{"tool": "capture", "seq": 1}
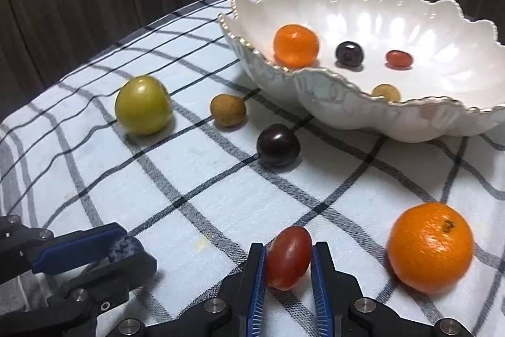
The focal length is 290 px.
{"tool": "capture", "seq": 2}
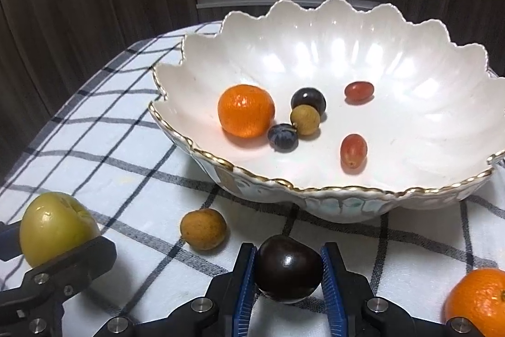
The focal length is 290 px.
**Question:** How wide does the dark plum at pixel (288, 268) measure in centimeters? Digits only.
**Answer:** 2.8

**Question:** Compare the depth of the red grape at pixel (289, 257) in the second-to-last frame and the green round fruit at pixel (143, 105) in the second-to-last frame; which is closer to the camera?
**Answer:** red grape

